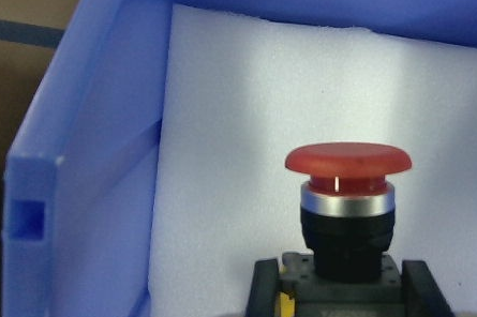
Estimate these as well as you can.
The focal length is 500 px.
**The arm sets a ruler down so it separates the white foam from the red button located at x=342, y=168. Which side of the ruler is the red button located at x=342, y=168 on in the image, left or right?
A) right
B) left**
A) right

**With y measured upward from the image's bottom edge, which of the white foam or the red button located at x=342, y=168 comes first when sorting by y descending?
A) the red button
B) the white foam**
B) the white foam

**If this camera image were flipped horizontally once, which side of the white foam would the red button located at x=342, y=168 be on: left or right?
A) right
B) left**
B) left

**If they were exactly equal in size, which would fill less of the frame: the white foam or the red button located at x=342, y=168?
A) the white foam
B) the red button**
A) the white foam

